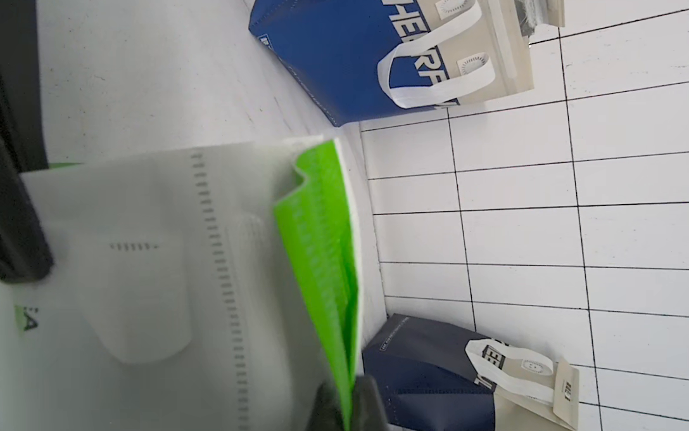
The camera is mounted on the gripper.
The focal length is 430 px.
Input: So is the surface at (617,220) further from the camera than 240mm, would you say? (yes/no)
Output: yes
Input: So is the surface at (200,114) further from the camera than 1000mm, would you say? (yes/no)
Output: no
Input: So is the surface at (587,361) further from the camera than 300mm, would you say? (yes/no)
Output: yes
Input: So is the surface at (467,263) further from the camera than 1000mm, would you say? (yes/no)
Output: no
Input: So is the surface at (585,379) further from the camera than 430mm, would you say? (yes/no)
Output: yes
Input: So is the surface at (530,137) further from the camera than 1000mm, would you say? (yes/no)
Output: no
